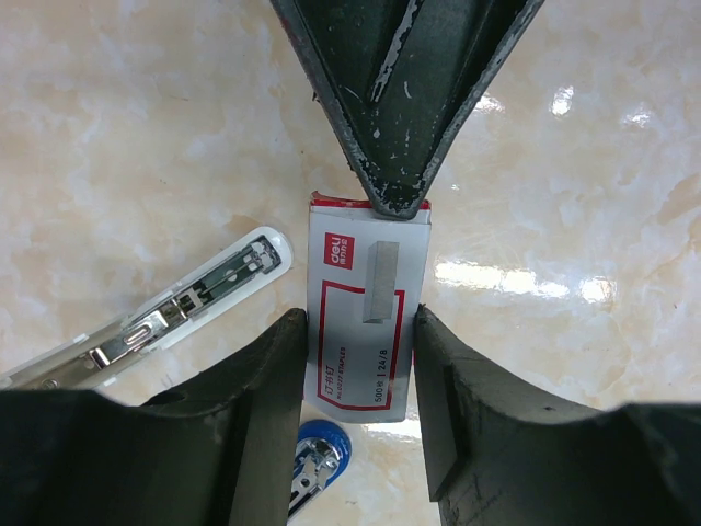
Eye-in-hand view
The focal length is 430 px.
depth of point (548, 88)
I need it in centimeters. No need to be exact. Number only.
22
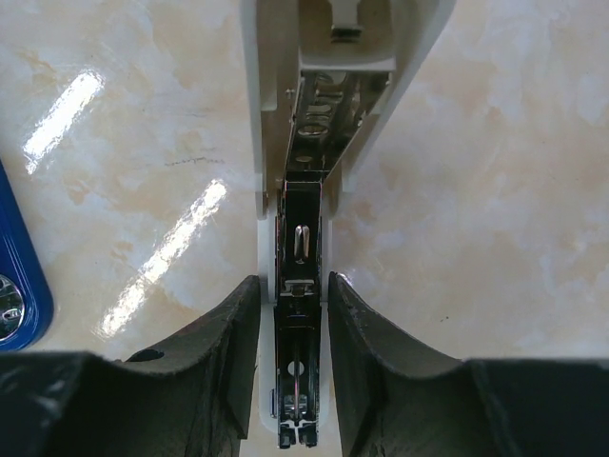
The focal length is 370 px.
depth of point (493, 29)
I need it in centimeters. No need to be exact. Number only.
16
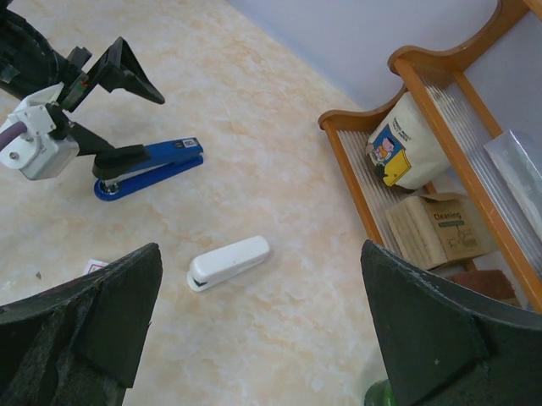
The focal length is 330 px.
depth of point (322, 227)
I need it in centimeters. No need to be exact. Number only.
50
